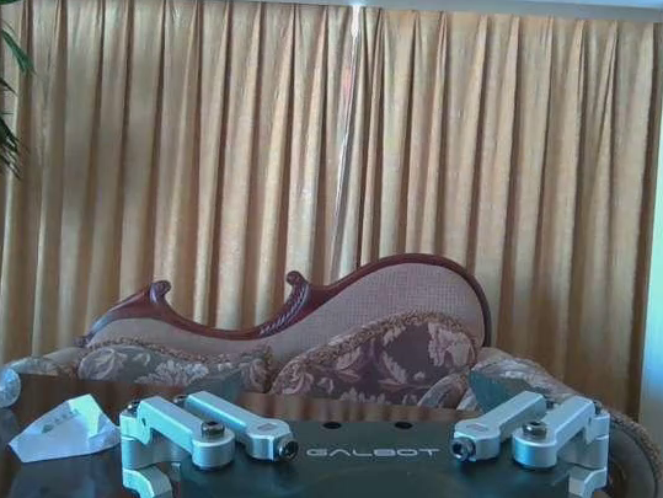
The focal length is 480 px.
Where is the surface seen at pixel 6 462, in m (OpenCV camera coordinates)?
(-0.346, 0.228, 0.500)

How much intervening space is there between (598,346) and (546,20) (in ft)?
5.678

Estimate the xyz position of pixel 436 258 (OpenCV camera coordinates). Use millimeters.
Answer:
(432, 42, 1994)

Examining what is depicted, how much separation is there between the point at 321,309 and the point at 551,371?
51.33 inches

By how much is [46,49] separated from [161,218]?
1.087 meters

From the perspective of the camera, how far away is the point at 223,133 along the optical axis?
256.9 cm

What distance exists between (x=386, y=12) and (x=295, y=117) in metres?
0.733

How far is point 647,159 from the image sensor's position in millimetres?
2471

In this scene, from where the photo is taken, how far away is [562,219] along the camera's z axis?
250.4 centimetres

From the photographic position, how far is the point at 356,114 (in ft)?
8.313

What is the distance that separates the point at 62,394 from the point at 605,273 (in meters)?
2.564

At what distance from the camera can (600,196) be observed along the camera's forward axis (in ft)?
8.232

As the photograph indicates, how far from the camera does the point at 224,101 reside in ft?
8.419

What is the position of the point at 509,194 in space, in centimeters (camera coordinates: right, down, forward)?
(93.5, -28.3, 253.3)

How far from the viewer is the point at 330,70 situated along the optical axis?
2.538 meters

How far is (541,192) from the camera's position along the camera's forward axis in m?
2.526

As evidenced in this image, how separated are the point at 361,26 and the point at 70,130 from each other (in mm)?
1637

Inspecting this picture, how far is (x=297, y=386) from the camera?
1.660 m
